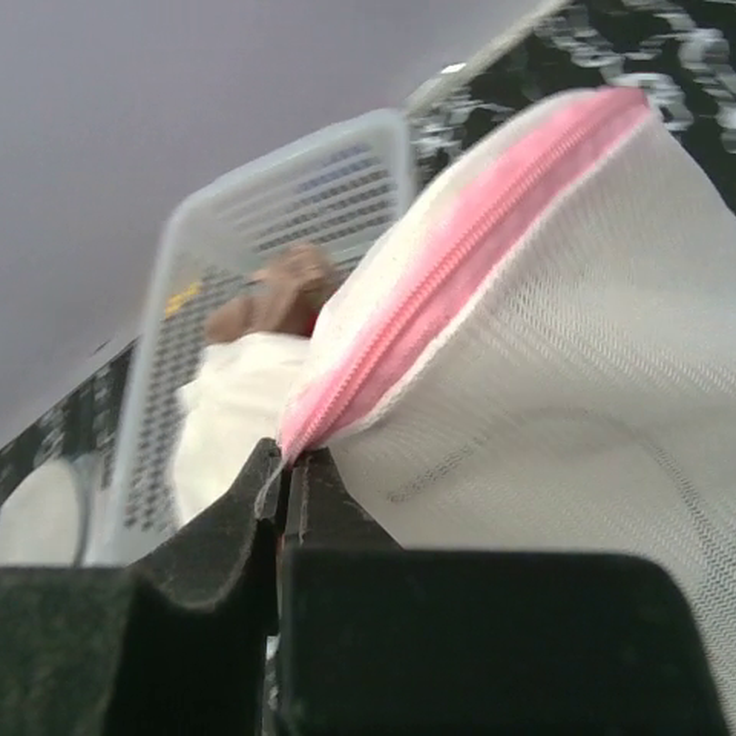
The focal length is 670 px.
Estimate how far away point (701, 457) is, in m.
0.130
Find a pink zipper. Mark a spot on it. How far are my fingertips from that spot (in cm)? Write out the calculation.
Where the fingertips would meet: pixel (291, 453), depth ≈ 14.9 cm
Pink zipper: pixel (474, 247), depth ≈ 11.4 cm
Forward = object depth - fingertip depth = 11.4 - 14.9 = -3.5 cm
Right of the fingertips ≈ 3.3 cm
Down from the fingertips ≈ -3.9 cm
Total distance = √(forward² + right² + down²) = √((-3.5)² + 3.3² + (-3.9)²) = 6.2 cm
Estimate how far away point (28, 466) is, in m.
0.841
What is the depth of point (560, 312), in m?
0.121
